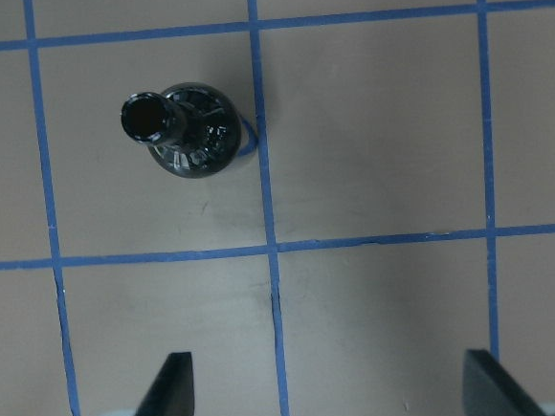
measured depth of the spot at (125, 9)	47.3 cm
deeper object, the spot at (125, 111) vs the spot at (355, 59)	The spot at (355, 59)
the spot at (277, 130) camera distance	47.8 cm
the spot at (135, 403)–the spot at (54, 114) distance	33.9 cm
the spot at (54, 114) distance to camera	48.9 cm
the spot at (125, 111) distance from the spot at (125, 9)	29.9 cm
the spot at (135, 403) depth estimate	52.0 cm
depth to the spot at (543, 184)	47.0 cm
